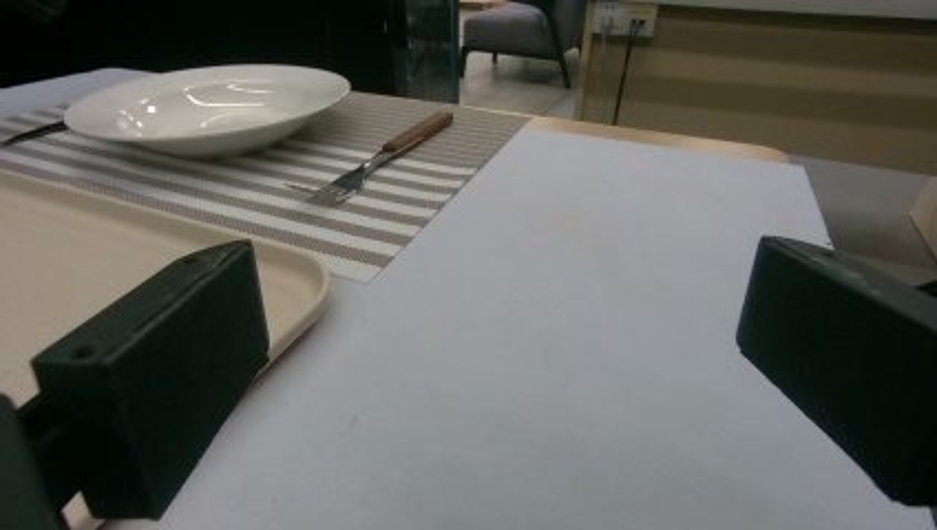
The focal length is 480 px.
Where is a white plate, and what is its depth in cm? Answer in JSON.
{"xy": [206, 104], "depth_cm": 44.8}
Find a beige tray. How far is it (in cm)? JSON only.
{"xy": [288, 285], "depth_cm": 23.3}
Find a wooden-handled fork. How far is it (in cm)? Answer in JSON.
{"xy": [378, 155], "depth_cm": 36.7}
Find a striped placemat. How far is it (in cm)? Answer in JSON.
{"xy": [334, 228], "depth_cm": 28.5}
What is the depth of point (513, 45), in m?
2.739
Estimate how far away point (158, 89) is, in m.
0.434
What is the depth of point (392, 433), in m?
0.168
